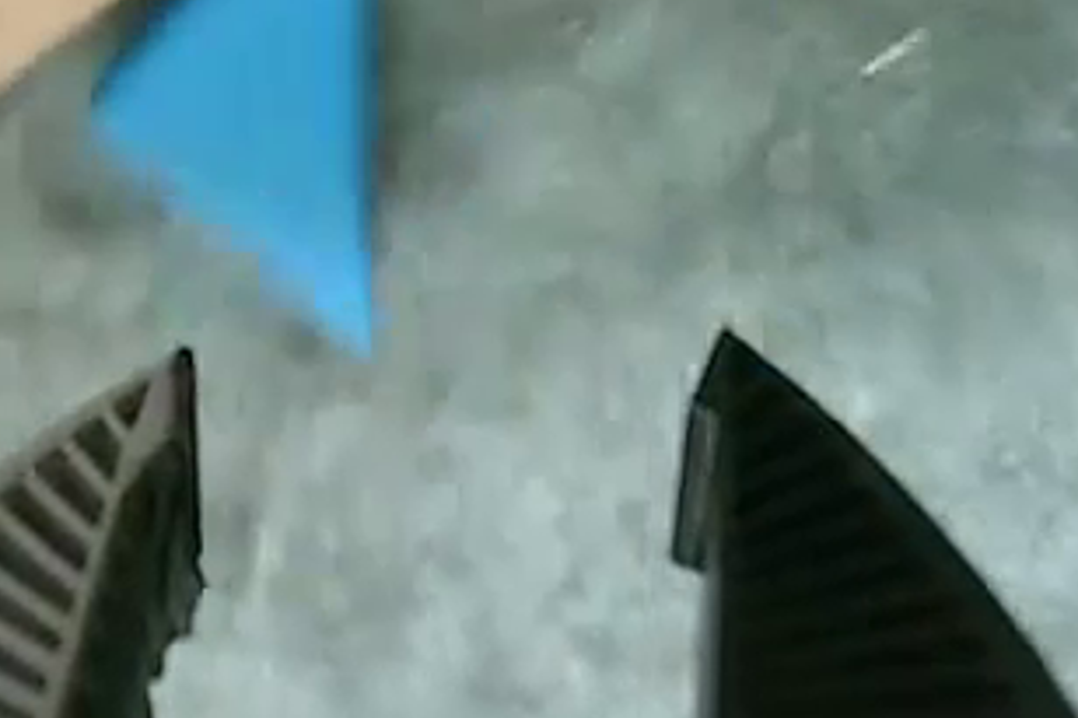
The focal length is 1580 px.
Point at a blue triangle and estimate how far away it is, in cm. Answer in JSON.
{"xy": [271, 75], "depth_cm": 13.4}
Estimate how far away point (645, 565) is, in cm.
17.2
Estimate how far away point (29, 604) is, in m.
0.10
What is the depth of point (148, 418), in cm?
11.4
